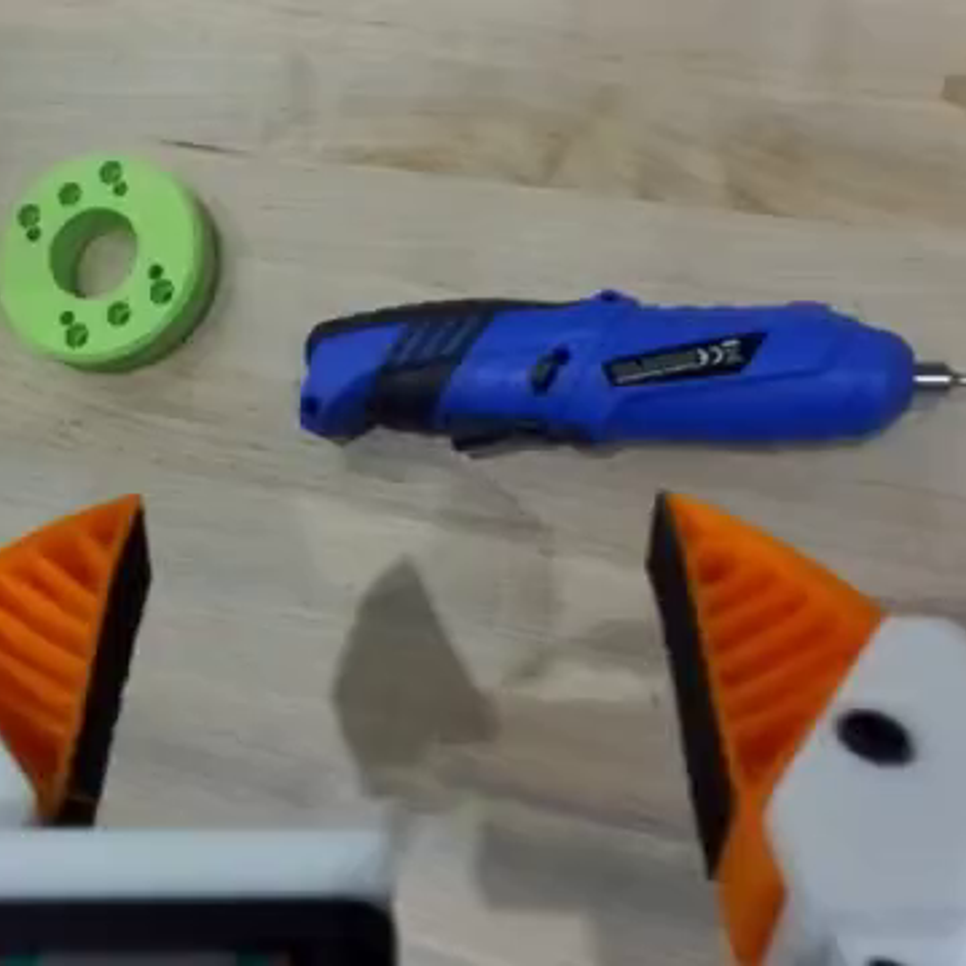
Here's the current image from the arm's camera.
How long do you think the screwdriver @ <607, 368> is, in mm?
About 198 mm, I think.
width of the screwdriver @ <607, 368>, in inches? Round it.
Somewhere near 2 in.
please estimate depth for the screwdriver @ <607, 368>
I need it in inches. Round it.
It's about 13 in away.
